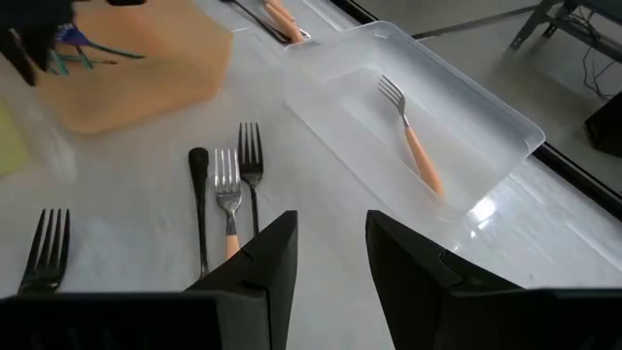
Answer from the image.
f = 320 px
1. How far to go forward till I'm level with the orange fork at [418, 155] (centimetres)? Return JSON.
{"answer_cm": 25.1}
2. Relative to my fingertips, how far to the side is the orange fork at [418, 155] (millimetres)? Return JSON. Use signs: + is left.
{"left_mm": -114}
